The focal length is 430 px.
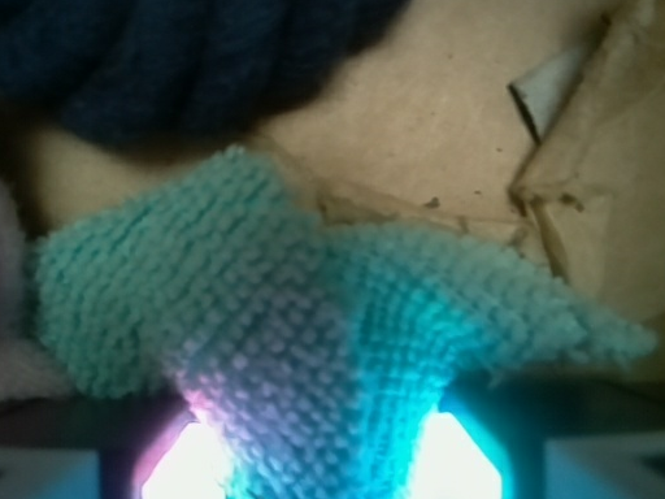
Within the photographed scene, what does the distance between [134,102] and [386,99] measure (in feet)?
0.097

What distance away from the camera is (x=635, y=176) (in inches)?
2.19

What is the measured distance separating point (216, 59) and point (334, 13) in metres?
0.013

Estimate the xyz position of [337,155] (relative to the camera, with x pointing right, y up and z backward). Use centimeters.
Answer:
(0.1, 1.2, -5.4)

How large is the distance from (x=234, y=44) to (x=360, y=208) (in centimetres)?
2.4

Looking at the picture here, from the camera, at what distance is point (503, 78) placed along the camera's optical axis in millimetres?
55

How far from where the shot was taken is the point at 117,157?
5.4 cm

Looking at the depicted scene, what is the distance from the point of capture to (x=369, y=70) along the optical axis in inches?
2.11

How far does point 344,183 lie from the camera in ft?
0.178

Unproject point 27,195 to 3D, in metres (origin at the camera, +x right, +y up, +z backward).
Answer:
(-0.040, 0.007, -0.053)

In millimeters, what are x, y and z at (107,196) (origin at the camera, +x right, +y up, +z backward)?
(-29, 7, -54)

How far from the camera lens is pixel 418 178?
56 mm

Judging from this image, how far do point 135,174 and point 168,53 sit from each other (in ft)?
0.066

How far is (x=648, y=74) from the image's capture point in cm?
5.4

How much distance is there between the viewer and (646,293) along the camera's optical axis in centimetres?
5.7

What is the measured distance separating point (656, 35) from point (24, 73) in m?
0.073

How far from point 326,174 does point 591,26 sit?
39 mm

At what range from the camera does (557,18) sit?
0.177 ft
